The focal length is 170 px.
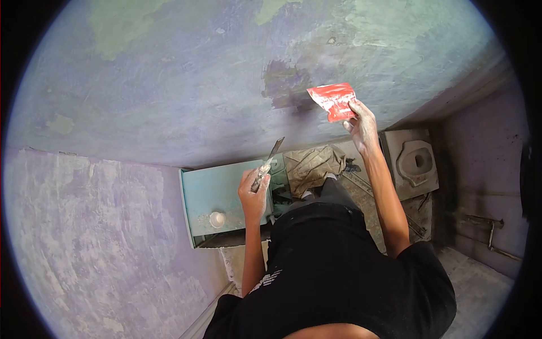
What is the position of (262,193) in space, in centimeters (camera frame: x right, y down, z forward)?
(-1.6, 3.7, 42.3)

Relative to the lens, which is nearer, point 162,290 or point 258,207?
point 258,207

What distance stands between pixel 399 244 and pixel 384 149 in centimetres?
130.2

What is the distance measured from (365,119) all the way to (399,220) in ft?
0.804

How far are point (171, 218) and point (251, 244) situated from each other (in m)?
0.889

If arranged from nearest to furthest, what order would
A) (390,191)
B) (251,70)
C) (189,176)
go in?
(390,191)
(251,70)
(189,176)

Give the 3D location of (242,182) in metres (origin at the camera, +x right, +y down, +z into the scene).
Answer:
(-0.069, 0.010, 0.441)

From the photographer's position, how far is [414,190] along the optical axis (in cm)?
109.5

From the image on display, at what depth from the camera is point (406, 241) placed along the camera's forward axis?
28.8 cm

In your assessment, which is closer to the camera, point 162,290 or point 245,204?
point 245,204

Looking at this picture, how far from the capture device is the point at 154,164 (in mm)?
958

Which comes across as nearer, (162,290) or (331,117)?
(331,117)

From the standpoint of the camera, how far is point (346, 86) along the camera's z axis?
1.239ft

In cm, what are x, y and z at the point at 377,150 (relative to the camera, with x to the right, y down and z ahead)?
(23.5, -6.1, 32.1)

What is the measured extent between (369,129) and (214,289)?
5.244 feet

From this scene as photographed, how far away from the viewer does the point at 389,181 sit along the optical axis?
324 mm

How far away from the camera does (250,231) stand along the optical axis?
425 mm

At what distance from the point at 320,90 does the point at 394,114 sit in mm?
764

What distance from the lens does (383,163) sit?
1.059ft

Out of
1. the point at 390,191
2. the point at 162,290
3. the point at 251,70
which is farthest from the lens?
the point at 162,290

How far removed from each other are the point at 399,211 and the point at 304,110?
1.729 ft

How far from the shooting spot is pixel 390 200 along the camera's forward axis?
326mm

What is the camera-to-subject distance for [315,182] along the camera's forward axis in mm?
1426
